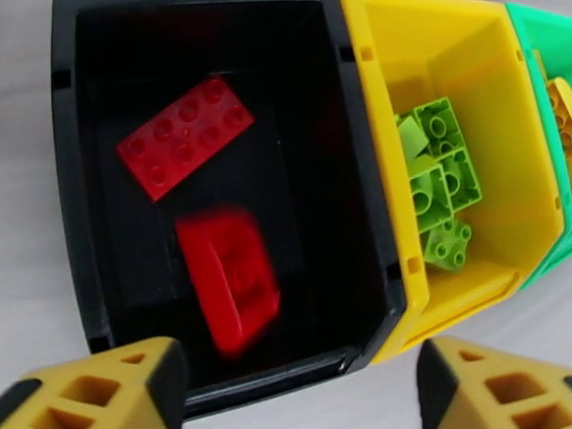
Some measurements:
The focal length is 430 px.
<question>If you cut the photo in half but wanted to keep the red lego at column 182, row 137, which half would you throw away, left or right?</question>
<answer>right</answer>
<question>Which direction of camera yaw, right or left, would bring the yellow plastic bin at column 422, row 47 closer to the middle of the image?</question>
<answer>right</answer>
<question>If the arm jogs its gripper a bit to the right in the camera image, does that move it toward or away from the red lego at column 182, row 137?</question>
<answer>away from</answer>
